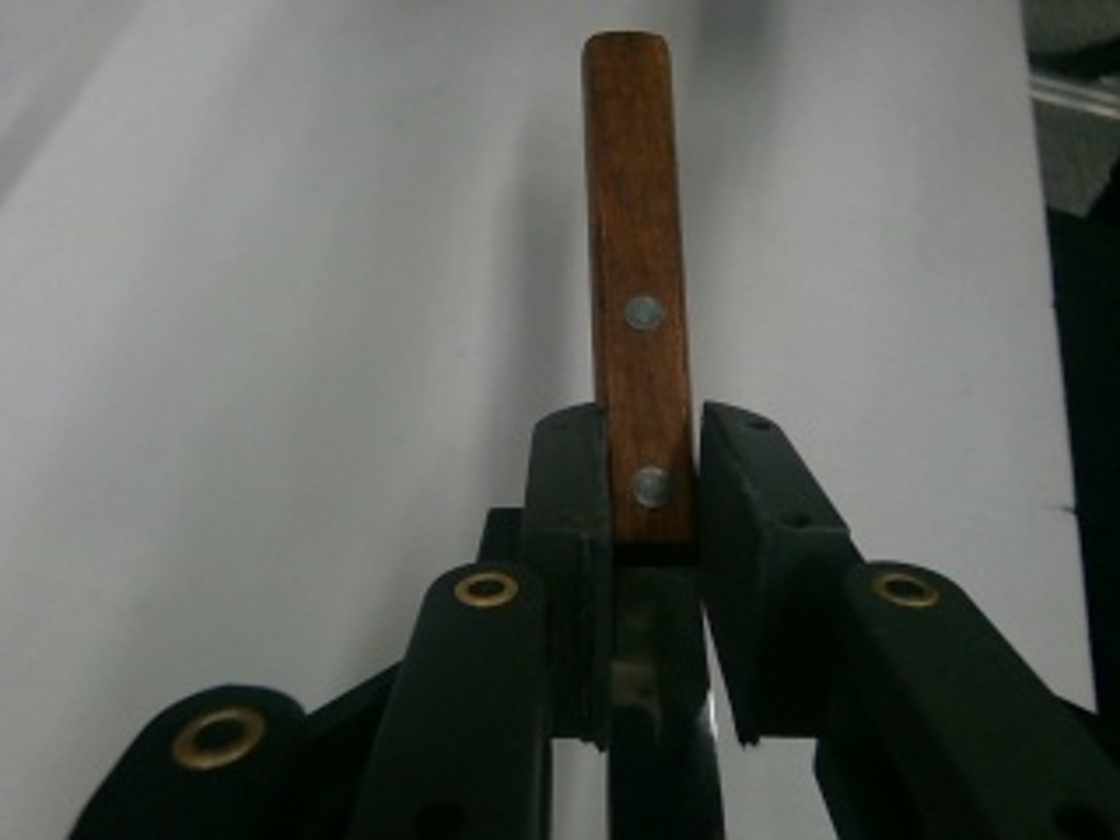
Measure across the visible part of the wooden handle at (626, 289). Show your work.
True size ≈ 1.2 cm
Opposite edges: (592, 291), (680, 286)
Size in pixels = √((680 - 592)² + (291 - 286)²) = 88 px
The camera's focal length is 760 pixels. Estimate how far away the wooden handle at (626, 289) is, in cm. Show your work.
Distance = focal length · true size / size in pixels = 760 · 1.2 / 88 = 10.4 cm
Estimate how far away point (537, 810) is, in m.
0.047
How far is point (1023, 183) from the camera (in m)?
0.191
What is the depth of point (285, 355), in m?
0.152
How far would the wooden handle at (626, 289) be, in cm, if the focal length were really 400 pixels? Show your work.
Distance = focal length · true size / size in pixels = 400 · 1.2 / 88 = 5.5 cm
